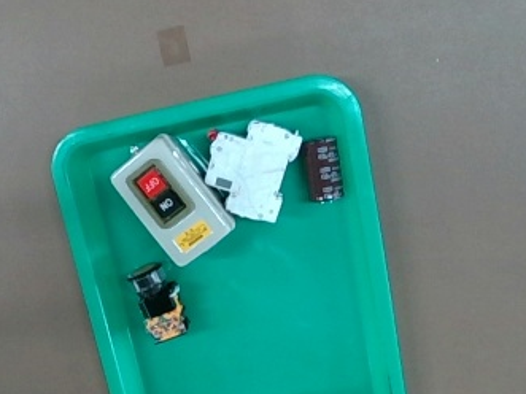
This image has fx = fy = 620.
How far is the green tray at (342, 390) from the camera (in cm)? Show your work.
Real span ≈ 26.1 cm
Opposite edges: (88, 306), (385, 254)
Span in pixels = √((385 - 88)² + (306 - 254)²) = 302 px
Distance = focal length × real span / span in pixels = 620 × 26.1 / 302 = 53.6 cm
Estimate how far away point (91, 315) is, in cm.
55.7
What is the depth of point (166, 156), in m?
0.492
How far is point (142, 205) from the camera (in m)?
0.499
